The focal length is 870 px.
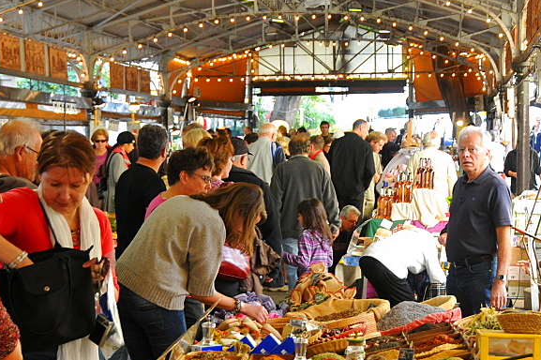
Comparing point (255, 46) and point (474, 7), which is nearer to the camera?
point (474, 7)

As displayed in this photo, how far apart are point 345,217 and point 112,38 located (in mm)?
15496

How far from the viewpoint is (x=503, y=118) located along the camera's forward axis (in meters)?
17.2

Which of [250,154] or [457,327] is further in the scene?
[250,154]

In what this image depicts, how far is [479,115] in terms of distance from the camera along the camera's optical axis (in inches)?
868

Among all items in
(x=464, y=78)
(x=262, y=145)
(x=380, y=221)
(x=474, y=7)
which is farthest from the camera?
(x=464, y=78)

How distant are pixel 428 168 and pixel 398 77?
18784mm

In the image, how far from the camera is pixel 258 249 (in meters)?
6.21

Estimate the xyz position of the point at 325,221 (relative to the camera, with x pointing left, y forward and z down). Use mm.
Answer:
(-500, 7808, 377)

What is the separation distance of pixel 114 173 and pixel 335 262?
2475 mm

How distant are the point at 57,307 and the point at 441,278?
4479mm

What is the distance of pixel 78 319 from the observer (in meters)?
2.95

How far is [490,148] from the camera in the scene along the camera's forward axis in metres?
5.31

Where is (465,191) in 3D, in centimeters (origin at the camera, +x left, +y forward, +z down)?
(-120, 529, 7)

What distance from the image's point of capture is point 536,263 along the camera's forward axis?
7316 millimetres

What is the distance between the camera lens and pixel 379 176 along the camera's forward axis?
433 inches

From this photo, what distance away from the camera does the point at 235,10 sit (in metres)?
22.8

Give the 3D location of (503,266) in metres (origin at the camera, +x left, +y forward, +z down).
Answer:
(-1.37, 5.02, 0.51)

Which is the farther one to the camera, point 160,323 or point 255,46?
point 255,46

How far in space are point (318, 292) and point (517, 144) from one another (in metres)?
9.05

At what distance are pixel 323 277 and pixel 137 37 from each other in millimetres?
18285

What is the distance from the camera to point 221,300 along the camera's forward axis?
4210 millimetres

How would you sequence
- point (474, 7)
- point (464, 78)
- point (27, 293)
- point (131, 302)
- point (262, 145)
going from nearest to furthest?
1. point (27, 293)
2. point (131, 302)
3. point (262, 145)
4. point (474, 7)
5. point (464, 78)
